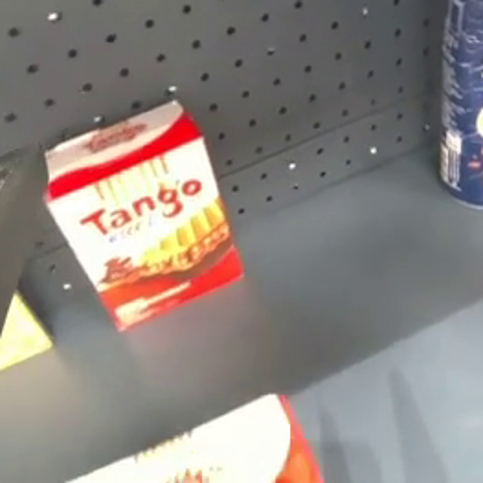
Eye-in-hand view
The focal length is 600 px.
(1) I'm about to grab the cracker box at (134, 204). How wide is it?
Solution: 0.101 meters
